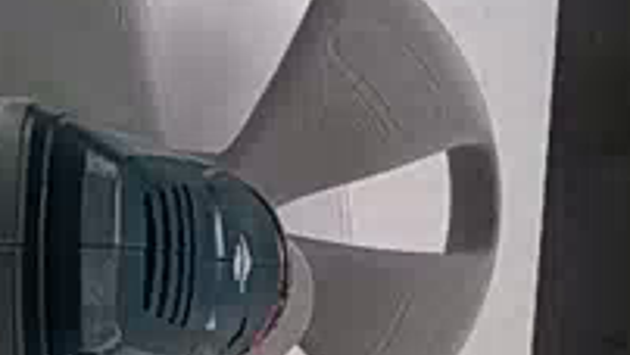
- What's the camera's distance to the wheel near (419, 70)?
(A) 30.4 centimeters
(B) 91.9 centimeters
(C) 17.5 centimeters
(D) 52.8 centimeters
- (A) 30.4 centimeters
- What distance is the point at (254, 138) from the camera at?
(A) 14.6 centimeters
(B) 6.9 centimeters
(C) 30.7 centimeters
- (C) 30.7 centimeters
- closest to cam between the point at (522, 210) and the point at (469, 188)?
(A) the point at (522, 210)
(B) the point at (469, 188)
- (B) the point at (469, 188)
